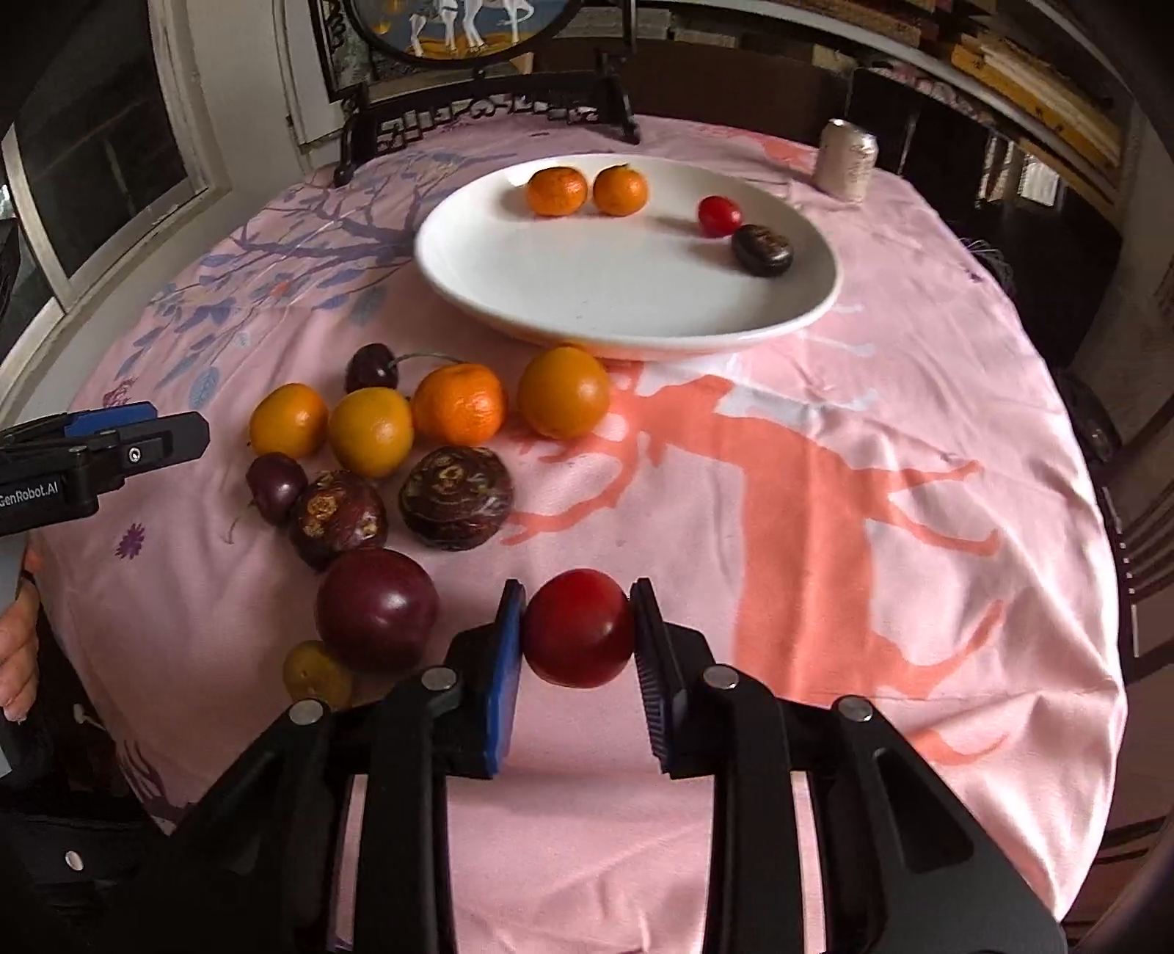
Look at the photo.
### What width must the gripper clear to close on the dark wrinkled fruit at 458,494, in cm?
4.1 centimeters

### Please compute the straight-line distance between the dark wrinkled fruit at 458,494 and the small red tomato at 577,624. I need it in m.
0.068 meters

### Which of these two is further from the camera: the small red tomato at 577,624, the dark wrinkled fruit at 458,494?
The dark wrinkled fruit

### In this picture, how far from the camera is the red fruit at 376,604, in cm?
11.4 centimeters

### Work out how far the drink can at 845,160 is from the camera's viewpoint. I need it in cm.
32.7 centimeters

